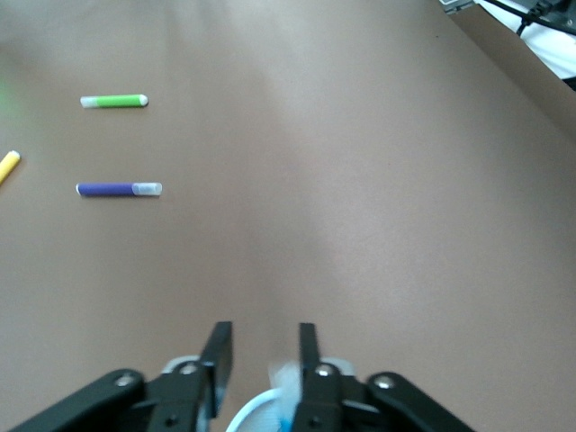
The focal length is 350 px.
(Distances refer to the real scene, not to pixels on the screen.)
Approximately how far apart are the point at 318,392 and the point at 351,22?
0.540m

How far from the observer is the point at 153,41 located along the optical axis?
631 mm

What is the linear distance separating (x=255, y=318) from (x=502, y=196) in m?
0.261

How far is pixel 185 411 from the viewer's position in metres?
0.091

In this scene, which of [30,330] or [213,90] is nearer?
[30,330]

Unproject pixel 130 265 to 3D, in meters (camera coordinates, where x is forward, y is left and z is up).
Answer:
(0.397, 0.183, -0.056)

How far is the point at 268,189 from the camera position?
40.0 cm

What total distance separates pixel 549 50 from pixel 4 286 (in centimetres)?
71.2

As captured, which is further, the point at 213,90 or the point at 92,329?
the point at 213,90

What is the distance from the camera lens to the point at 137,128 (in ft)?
1.697

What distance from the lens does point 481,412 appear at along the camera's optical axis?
0.252 meters

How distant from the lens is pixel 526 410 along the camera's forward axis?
0.246 metres

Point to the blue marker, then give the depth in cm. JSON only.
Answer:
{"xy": [286, 396], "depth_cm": 19.7}

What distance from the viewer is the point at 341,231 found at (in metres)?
0.351

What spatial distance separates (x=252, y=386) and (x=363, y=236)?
0.560 feet

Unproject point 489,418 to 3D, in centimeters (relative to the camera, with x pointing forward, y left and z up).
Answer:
(25.0, -14.4, -14.5)

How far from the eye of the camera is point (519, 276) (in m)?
0.290
